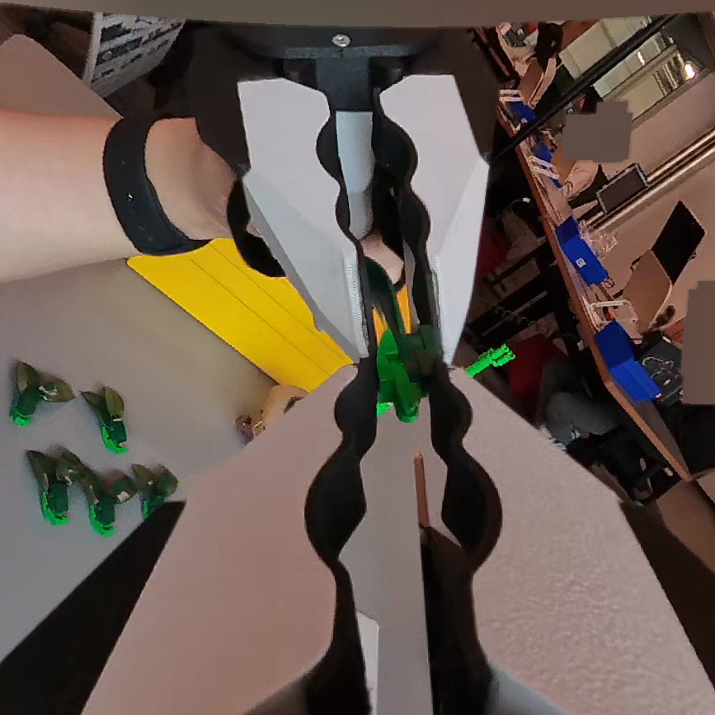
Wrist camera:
The camera sees the point at [435, 501] at a depth of 0.816 meters.
Comparing the point at [1, 268] and the point at [416, 250], the more distant object is the point at [1, 268].
Looking through the camera, the point at [78, 334] is about 0.530 meters away.
The estimated depth of the point at [646, 345] from the camera is 2.375 meters.
The point at [694, 454] is at a depth of 3.010 meters.
Relative to the camera, the point at [362, 118] sits at a depth of 0.240 meters.
The straight-line distance between the point at [646, 345] and the point at [694, 454] is 0.984 meters.
